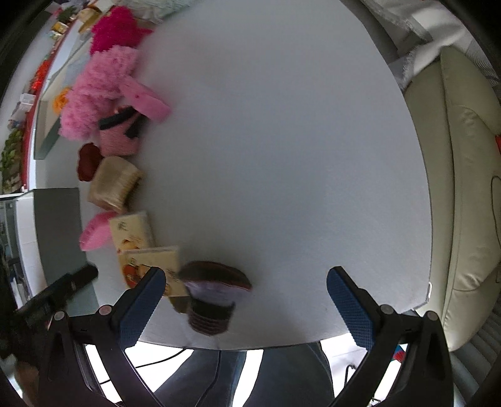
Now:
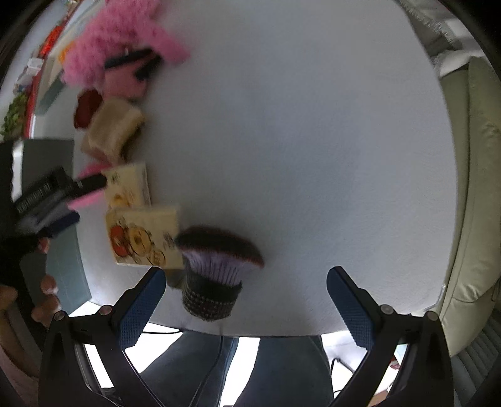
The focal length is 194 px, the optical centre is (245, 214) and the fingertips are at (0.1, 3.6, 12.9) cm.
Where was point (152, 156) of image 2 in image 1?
[151, 205]
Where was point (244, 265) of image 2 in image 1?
[234, 290]
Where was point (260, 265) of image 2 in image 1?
[248, 289]
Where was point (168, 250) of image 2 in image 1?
[173, 282]
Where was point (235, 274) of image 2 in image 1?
[227, 297]
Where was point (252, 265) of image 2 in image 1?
[241, 289]
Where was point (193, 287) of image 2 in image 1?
[195, 310]
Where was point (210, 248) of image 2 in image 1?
[205, 278]
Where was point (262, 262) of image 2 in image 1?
[250, 286]
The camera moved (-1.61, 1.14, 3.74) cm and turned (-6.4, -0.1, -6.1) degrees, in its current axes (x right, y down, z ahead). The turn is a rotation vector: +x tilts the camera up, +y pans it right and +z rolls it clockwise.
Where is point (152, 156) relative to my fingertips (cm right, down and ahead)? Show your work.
Match in image 1: (151, 205)
Lens distortion: too large to triangulate
Estimated depth ≈ 17.0 cm
Right of the camera ≈ -9.2 cm
Down from the camera ≈ -5.7 cm
From the fingertips = (right, down, depth) - fingertips = (-9.2, -5.7, 17.0) - (0.1, 3.6, 12.9) = (-9.3, -9.3, 4.1) cm
Would closing now pinch that exact spot? no
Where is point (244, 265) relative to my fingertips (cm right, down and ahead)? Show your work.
Match in image 1: (234, 290)
Lens distortion: small
Without the rotation = (234, 290) rotated by (6.4, 0.1, 6.1) degrees = (228, 264)
Disparity in x = 228 - 244 = -16 px
Pixels from centre = 228 - 245 = -17 px
Depth = (focal length × move right - pixels from centre × move ahead) / disparity = (194 × (-1.61) - (-17) × 3.74) / (-16) = (-312.34 - (-63.58)) / (-16) = -248.76 / (-16) = 15.5 cm
Right of the camera = (x - centre x) × depth / focal length = (244 - 245) × 15.5 / 194 = -0.1 cm
Down from the camera = (y - centre y) × depth / focal length = (265 - 214) × 15.5 / 194 = 4.1 cm
From the fingertips = (right, down, depth) - fingertips = (-0.1, 4.1, 15.5) - (0.1, 3.6, 12.9) = (-0.2, 0.5, 2.6) cm
Would closing now pinch that exact spot? no
